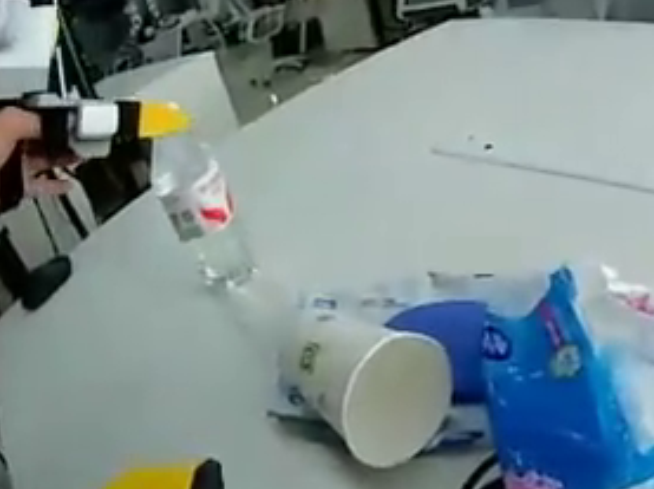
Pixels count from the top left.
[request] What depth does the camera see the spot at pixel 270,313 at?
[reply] 42.7 cm.
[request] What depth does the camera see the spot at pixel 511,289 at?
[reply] 31.4 cm.
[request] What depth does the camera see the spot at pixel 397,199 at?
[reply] 50.4 cm.
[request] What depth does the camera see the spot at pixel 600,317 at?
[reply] 18.1 cm.
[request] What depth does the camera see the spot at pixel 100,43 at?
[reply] 462.4 cm.
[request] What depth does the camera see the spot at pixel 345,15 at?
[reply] 425.1 cm.
